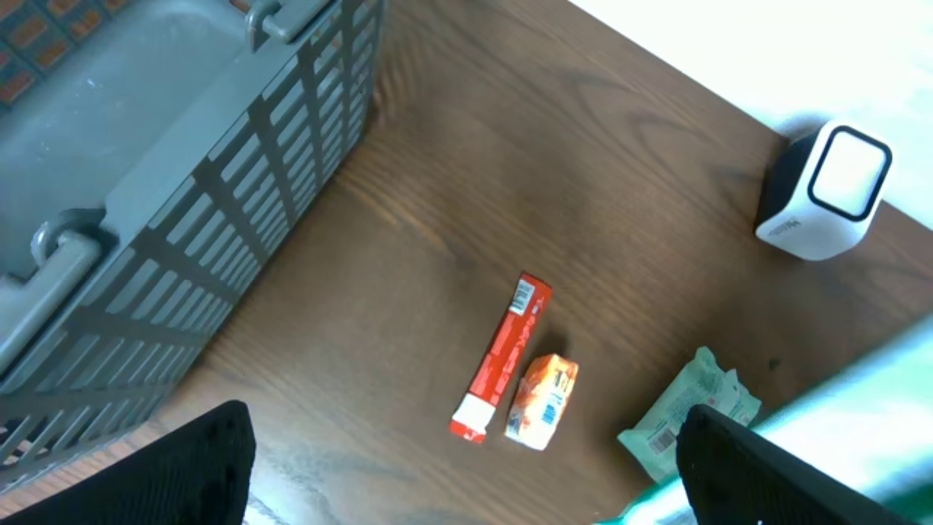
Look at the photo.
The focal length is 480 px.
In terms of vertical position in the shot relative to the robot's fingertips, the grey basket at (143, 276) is further up.
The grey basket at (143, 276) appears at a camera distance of 210mm.
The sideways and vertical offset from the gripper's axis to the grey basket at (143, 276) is 146mm to the left and 26mm down.
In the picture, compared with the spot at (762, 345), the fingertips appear lower.
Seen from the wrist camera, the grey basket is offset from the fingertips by 146mm to the left.
